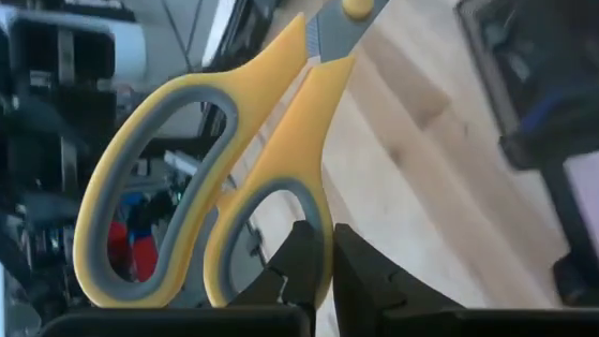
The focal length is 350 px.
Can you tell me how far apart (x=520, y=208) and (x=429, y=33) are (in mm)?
163

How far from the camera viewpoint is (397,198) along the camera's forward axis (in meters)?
0.351

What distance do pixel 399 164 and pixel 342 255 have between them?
0.279m

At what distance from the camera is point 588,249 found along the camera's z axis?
22.4 centimetres

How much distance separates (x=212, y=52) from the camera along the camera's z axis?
26.43 inches

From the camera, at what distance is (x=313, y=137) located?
10.2cm

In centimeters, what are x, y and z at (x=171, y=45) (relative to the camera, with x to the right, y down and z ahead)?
(-121.2, -116.2, 327.5)

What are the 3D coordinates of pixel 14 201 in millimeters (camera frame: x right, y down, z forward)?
(-206, 24, 242)

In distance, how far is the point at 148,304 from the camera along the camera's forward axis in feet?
0.301

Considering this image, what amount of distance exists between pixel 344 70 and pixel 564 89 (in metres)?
0.189

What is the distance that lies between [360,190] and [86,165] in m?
0.267

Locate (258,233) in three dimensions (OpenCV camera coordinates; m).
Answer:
(-0.071, 0.111, 0.593)

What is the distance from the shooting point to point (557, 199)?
23.8 centimetres

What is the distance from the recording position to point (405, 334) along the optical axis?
0.050 meters

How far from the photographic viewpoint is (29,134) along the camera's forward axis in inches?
9.34

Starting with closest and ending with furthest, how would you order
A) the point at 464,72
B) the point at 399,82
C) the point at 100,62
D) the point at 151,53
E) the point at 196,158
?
the point at 100,62
the point at 464,72
the point at 399,82
the point at 196,158
the point at 151,53

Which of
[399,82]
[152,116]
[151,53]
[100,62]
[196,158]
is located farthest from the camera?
[151,53]

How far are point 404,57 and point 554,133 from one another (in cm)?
14.8

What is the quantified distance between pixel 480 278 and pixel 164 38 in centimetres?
374.3

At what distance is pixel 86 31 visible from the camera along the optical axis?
243 millimetres

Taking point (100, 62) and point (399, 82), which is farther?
point (399, 82)

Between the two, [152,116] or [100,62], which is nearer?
[152,116]

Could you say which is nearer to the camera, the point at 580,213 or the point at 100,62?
the point at 580,213
